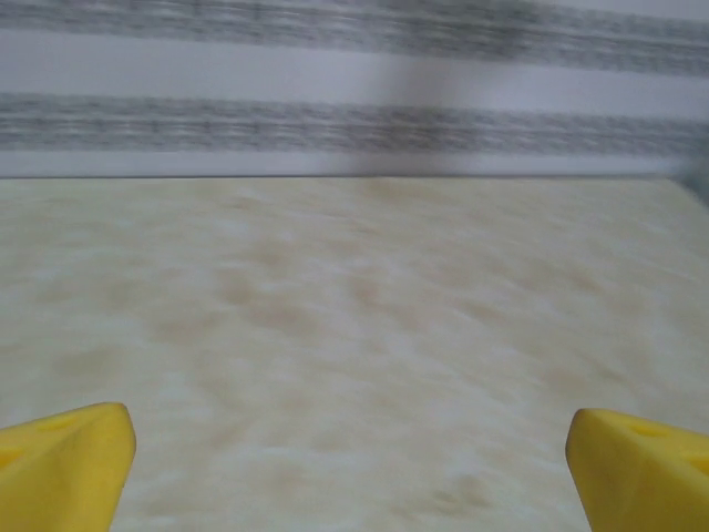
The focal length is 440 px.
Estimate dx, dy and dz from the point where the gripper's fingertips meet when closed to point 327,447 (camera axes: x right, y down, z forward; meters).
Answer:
(-0.017, 0.110, 0.259)

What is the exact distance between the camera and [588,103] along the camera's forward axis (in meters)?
0.623

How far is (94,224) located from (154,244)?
7.5cm

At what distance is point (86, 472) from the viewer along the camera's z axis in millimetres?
80

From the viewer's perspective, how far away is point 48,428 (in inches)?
3.14

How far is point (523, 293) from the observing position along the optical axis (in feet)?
1.662

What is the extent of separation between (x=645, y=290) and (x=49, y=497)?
2.074 ft

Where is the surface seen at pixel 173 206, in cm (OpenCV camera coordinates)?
(-21.0, -7.6, 52.4)

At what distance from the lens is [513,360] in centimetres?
43.9

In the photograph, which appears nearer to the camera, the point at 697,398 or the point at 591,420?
the point at 591,420

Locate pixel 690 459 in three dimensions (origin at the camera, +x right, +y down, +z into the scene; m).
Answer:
(0.057, 0.031, 0.071)

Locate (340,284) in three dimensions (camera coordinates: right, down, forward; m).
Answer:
(-0.007, 0.016, 0.476)

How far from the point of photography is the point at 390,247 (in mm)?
528

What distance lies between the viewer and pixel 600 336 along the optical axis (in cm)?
47.8

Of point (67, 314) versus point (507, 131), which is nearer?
point (67, 314)

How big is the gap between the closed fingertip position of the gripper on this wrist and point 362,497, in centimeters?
27.5

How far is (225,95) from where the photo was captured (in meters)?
0.507

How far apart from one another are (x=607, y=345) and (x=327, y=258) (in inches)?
12.67

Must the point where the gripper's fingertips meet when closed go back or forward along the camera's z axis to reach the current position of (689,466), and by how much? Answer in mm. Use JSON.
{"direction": "back", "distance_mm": 24}

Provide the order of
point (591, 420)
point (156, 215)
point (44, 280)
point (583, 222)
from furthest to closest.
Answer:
point (583, 222) > point (156, 215) > point (44, 280) > point (591, 420)

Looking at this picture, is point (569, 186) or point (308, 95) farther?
point (569, 186)

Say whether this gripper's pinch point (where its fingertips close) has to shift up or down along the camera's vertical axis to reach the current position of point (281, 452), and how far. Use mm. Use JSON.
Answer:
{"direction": "down", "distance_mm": 111}

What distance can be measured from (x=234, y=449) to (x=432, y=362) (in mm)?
197

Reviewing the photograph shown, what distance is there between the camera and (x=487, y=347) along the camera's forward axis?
1.462 ft

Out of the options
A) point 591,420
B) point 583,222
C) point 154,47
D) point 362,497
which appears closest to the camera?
point 591,420

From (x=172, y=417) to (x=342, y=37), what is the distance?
1.403 ft

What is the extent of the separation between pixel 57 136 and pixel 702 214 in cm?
92.6
